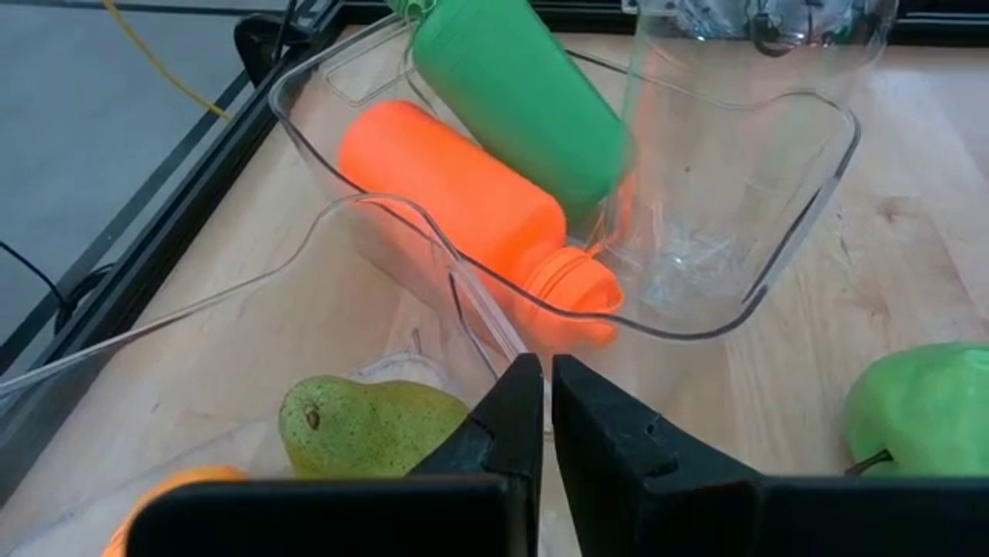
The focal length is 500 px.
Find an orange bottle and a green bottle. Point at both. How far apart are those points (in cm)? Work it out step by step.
Orange bottle: pixel (410, 160), depth ~ 27.4 cm
Green bottle: pixel (496, 67), depth ~ 27.3 cm
Difference in the image plane ~ 7.0 cm
Depth difference = 27.4 - 27.3 = 0.1 cm
Total distance = sqrt(difference in the image plane**2 + depth difference**2) = sqrt(7.0**2 + 0.1**2) = 7.0 cm
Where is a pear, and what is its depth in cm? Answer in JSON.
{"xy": [359, 427], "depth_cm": 16.3}
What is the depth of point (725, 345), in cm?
27.6
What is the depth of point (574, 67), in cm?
28.6
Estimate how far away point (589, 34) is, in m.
0.48
